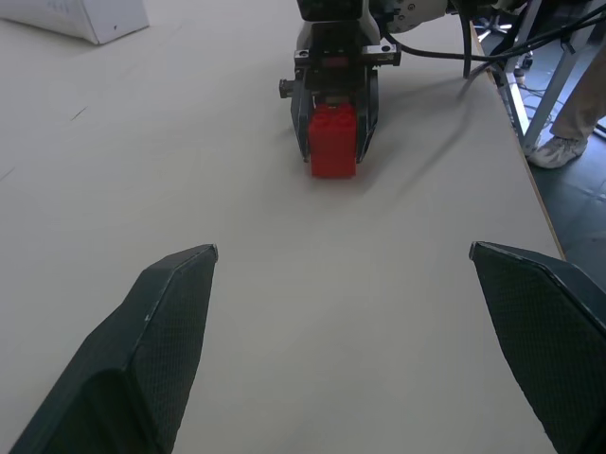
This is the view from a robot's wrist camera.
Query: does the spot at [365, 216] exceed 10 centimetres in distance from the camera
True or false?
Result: true
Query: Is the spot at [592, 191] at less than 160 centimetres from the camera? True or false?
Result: true
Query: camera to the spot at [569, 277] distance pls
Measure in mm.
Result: It's 70 millimetres away.
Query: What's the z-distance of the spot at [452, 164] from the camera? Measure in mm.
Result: Its depth is about 276 millimetres.
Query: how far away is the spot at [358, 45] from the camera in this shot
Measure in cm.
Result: Estimated at 25.4 centimetres.
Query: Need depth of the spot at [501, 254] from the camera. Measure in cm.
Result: Maybe 8.8 centimetres.
